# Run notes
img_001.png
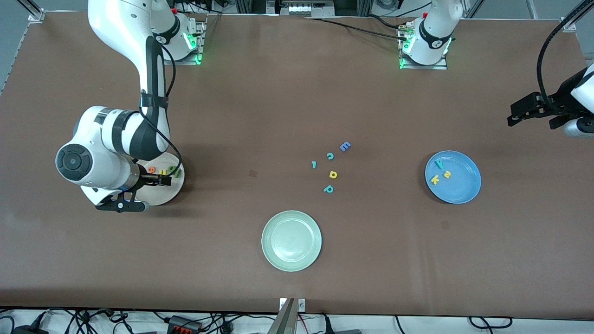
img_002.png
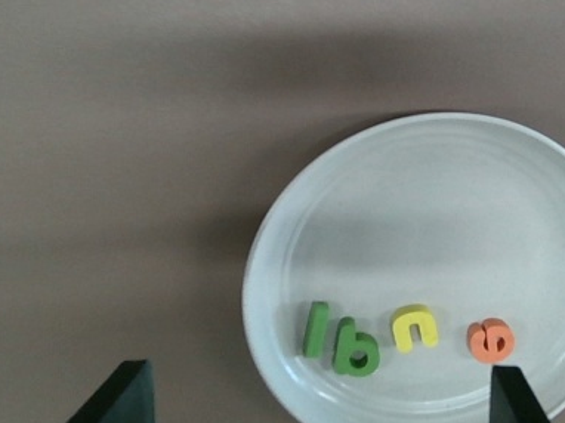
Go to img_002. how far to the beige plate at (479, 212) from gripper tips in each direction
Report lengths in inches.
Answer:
2.9 inches right, 0.8 inches up, 5.6 inches forward
